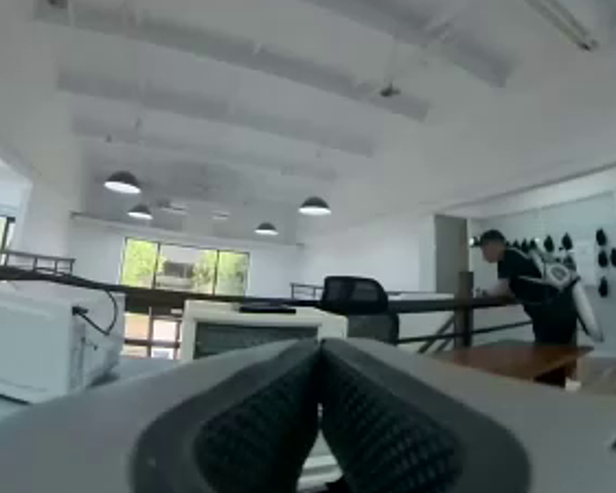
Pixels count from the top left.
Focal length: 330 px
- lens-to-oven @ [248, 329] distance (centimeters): 83
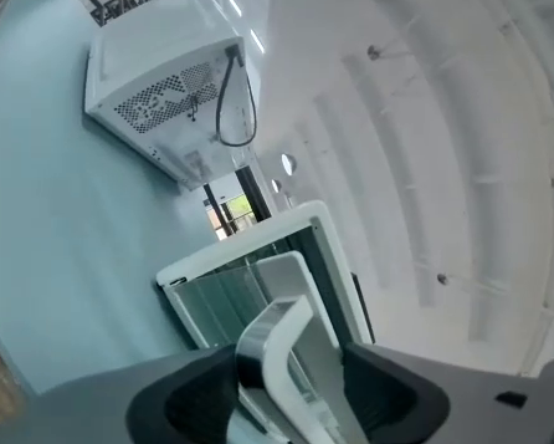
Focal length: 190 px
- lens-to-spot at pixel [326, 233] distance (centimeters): 24
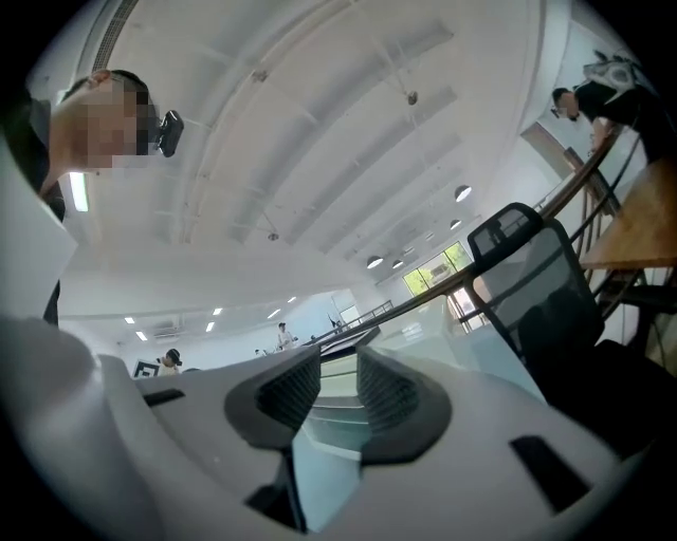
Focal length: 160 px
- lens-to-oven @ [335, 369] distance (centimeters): 24
